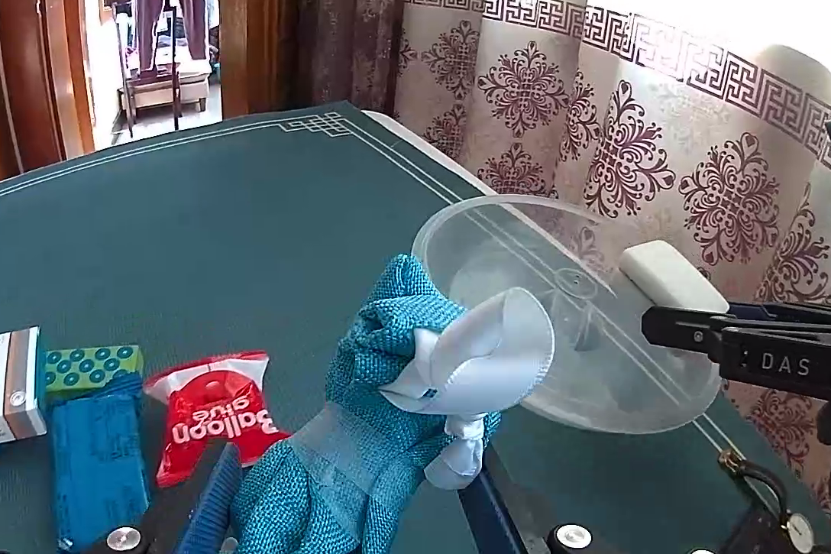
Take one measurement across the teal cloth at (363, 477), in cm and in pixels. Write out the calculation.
Real size: about 3.2 cm
Edges: (283, 440), (409, 499)
Size in the image = sqrt((409 - 283)^2 + (499 - 440)^2) = 139 px
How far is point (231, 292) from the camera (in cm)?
30.0
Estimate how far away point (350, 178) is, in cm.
42.8
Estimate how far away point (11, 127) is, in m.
0.991
